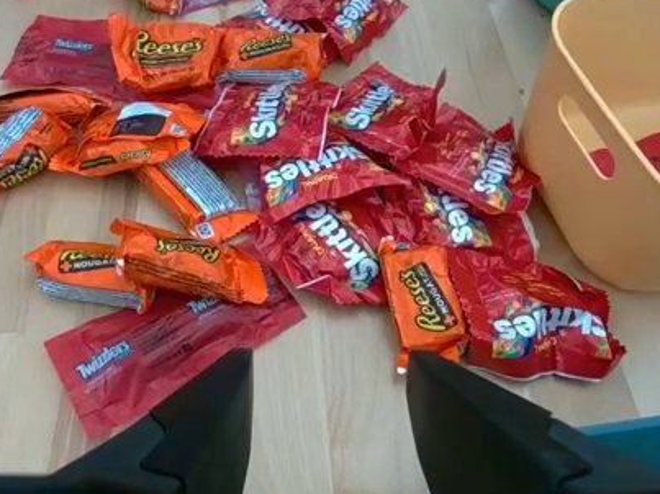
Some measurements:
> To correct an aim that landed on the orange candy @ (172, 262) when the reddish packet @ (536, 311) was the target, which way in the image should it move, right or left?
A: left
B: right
B
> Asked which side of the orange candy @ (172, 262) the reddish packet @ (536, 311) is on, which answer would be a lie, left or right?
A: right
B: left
B
